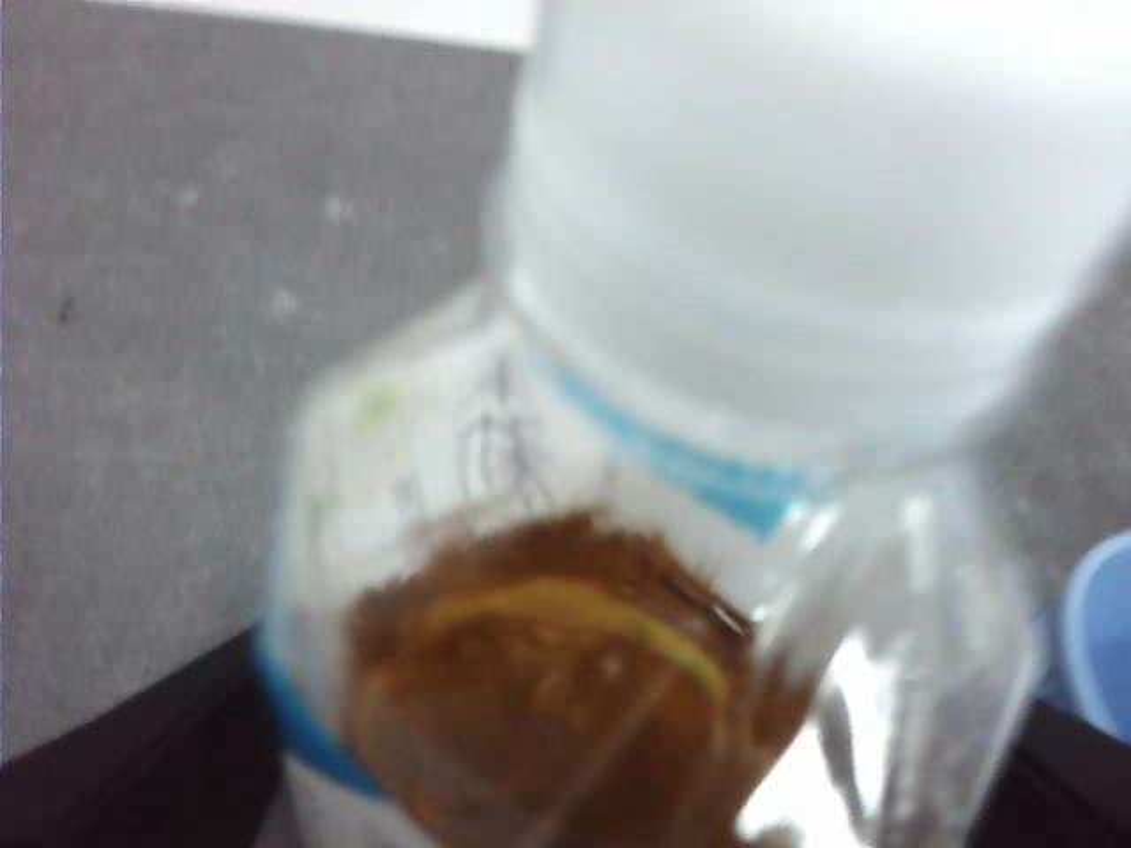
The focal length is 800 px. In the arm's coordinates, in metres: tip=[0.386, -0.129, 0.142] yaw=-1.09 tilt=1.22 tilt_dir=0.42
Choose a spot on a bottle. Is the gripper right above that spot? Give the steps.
Bottle: pixel (582, 672)
Going straight down, the gripper lands at: (547, 757)
Offset right in the image ≈ 0.009 m
Offset up in the image ≈ 0.026 m
Image right, in the arm's axes = (cos(yaw), sin(yaw)) = (cos(-1.09), sin(-1.09)) = (0.462, -0.887)
Image up, in the arm's axes = (-sin(yaw), cos(yaw)) = (0.887, 0.462)
Move = offset right * image right + offset up * image up = 0.009 * (0.462, -0.887) + 0.026 * (0.887, 0.462) = (0.027, 0.004) m
Target = tip + move = (0.386, -0.129) + (0.027, 0.004) = (0.413, -0.125) m
Distance to move = sqrt(0.027^2 + 0.004^2) = 0.027 m
Lined up (within 0.02 m)? 0.027 >= 0.02, so no
